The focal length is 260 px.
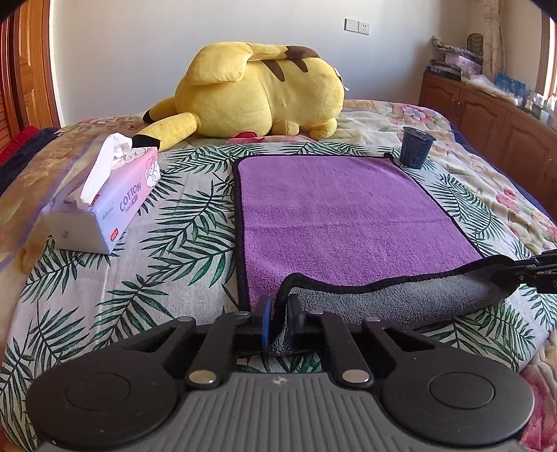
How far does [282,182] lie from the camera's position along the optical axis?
33.4 centimetres

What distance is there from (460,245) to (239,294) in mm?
263

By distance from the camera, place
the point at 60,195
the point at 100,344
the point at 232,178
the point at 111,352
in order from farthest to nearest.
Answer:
the point at 232,178, the point at 60,195, the point at 100,344, the point at 111,352

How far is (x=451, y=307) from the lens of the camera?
183 millimetres

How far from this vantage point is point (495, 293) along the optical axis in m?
0.192

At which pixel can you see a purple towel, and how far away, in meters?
(347, 209), 0.298 meters

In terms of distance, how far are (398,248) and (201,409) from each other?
9.87 inches

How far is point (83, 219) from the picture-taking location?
191 mm

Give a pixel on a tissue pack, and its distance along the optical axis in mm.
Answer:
[104,201], 203 mm

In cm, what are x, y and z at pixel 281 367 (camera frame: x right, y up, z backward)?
(0.0, -8.5, -15.9)

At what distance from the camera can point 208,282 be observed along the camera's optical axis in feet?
0.681

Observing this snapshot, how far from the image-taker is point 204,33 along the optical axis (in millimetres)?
1056

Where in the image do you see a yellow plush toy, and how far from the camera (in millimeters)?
[258, 90], 473 millimeters

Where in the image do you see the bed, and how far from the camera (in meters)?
(173, 222), 0.265 meters

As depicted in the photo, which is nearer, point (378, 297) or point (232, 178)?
point (378, 297)

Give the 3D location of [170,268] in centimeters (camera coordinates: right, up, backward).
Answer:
(-9.8, -2.4, -21.5)

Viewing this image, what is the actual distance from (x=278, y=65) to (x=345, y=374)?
0.594 m

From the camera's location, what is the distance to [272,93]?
1.608 feet

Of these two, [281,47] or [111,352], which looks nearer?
[111,352]

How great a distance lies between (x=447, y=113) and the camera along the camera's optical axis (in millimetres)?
1284

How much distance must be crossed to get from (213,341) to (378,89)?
187.3 cm
